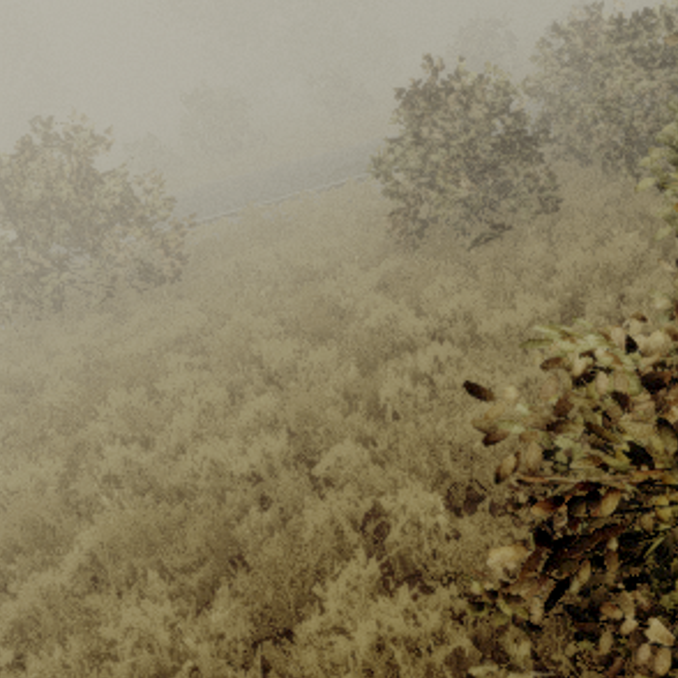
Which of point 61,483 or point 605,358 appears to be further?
point 61,483

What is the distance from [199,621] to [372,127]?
25.4 metres

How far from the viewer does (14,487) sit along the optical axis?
27.4ft

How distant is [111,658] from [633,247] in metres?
7.01

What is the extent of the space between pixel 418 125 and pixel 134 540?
24.8ft

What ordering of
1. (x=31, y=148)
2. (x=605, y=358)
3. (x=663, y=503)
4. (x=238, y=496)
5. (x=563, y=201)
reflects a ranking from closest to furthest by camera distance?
(x=663, y=503) → (x=605, y=358) → (x=238, y=496) → (x=563, y=201) → (x=31, y=148)

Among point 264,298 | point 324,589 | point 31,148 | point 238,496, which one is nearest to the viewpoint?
point 324,589

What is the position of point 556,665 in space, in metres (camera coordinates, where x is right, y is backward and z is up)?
(1.30, -4.40, -1.88)

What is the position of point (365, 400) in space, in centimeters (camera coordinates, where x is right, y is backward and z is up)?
(32, -764, -58)

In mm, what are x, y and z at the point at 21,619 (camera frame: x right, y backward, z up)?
(-2344, -6578, -2095)

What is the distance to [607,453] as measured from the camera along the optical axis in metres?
2.82

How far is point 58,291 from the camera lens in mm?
15043

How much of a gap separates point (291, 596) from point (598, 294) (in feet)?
16.4

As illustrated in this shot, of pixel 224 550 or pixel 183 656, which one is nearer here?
pixel 183 656

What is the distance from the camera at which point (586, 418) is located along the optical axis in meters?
2.30

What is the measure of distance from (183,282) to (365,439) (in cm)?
809

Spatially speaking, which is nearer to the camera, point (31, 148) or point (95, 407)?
point (95, 407)

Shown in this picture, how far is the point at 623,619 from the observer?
9.39ft

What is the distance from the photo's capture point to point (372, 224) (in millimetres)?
14846

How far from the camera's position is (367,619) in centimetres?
475

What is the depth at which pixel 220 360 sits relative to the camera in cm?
1061

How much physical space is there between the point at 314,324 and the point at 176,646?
475 centimetres

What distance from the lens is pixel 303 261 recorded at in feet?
41.3
